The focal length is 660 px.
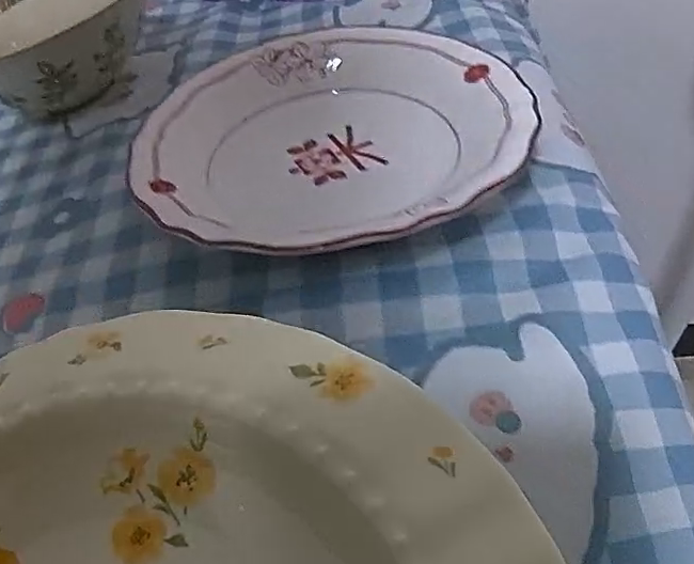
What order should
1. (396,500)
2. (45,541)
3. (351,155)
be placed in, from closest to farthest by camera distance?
(396,500) → (45,541) → (351,155)

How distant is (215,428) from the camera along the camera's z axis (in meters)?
0.138

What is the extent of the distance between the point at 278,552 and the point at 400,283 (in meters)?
0.138

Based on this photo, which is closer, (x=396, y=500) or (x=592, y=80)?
(x=396, y=500)

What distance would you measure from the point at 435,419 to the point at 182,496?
0.062m

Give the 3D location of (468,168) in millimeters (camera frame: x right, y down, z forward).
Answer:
(49, -50, 276)

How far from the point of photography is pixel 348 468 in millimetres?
119

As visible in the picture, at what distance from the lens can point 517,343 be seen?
0.225 meters

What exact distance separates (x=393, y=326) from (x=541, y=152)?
0.121 meters

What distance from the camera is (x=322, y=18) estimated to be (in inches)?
16.58

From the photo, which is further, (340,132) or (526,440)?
(340,132)

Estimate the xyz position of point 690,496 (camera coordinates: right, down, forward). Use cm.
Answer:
(10.8, 6.3, 17.8)

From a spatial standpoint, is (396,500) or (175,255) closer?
(396,500)

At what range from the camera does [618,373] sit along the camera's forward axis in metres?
0.212

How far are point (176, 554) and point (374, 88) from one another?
26.4cm

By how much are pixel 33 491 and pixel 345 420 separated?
0.085 metres

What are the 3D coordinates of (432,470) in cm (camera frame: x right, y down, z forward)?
(1.6, 3.4, 11.5)

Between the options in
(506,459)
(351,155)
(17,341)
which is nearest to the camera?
(506,459)

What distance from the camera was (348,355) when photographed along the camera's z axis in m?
0.139

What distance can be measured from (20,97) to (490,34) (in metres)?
0.273

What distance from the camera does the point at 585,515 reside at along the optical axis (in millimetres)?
179

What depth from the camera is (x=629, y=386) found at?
20.8 centimetres

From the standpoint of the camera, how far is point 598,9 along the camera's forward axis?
1.939 ft
